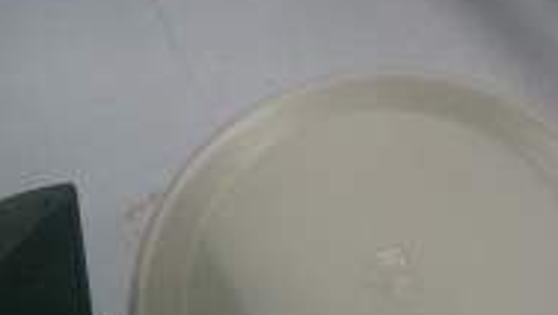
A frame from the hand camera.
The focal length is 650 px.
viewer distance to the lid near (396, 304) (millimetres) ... 116
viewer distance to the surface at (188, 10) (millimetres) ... 165
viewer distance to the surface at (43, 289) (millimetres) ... 77
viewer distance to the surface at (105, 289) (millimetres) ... 127
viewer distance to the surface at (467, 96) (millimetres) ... 123
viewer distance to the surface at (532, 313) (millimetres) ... 110
